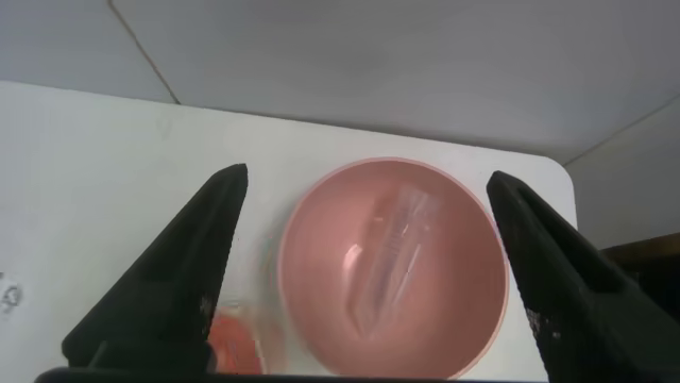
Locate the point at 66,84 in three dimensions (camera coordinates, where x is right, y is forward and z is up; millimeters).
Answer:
(-256, 322, 104)

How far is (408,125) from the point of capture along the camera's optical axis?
1.058 feet

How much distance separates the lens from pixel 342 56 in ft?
0.805

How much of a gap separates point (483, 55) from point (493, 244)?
127mm

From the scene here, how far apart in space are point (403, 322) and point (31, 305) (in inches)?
11.52

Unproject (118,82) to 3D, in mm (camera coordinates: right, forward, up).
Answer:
(-197, 307, 101)

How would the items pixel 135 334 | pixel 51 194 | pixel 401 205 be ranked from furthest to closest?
pixel 51 194 → pixel 401 205 → pixel 135 334

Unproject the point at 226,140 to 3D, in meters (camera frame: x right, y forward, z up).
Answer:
(-0.103, 0.321, 0.051)

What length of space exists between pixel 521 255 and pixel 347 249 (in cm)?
19.1

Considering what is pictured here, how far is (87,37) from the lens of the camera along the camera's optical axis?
0.257m

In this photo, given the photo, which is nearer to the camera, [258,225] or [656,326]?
[656,326]

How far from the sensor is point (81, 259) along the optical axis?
0.282 metres

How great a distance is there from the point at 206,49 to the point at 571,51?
0.819 feet

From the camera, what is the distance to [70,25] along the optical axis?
24.5 centimetres

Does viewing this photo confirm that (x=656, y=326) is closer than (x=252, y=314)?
Yes

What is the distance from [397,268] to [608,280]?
0.205 meters

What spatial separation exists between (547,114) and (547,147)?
6.1 centimetres

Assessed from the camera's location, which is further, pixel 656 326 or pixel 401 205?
pixel 401 205

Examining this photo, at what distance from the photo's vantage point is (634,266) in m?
0.879

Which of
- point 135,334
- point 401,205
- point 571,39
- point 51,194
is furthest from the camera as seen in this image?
point 51,194

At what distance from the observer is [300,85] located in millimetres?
284

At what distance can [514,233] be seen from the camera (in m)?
0.104

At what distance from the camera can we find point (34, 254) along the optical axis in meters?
0.281
